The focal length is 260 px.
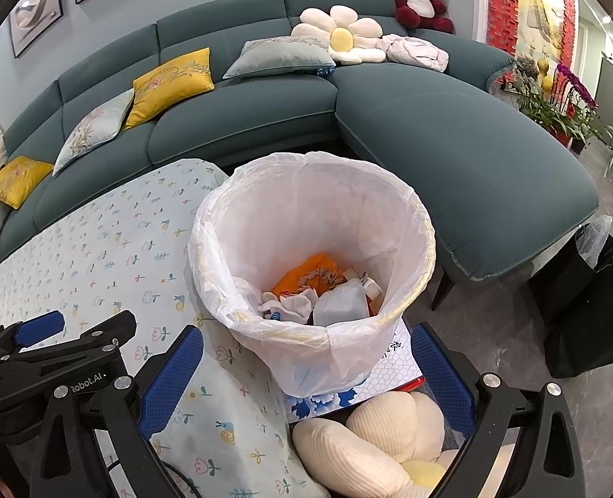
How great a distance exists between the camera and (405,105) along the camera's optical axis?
58.5 centimetres

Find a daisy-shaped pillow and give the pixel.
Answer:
(342, 33)

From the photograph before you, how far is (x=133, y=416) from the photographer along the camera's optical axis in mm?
46

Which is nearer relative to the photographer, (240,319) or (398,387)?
(240,319)

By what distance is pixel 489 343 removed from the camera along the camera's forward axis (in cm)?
56.7

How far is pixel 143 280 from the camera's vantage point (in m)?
0.264

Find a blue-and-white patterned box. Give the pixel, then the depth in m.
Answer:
[389,367], 0.389 m

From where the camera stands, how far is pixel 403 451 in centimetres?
29.9

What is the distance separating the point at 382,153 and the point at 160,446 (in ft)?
2.208

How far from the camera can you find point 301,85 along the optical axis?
0.786 meters

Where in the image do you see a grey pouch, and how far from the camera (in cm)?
[343,304], 33.0 cm

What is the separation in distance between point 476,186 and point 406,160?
0.171m

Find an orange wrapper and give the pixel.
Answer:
(310,276)

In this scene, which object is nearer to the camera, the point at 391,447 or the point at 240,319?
the point at 240,319

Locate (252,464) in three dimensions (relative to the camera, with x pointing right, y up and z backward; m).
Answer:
(-0.043, -0.170, -0.148)

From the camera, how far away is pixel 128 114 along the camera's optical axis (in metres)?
0.846

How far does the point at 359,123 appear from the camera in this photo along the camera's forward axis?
0.669 m

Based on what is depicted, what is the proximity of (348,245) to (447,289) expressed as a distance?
35.6 centimetres

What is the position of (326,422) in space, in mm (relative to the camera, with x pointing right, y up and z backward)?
(25, -216, -271)

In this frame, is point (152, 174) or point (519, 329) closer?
point (152, 174)

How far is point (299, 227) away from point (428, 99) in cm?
56.7

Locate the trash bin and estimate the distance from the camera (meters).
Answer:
(315, 208), 0.380 meters

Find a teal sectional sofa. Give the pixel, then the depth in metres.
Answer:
(451, 142), 0.459 metres
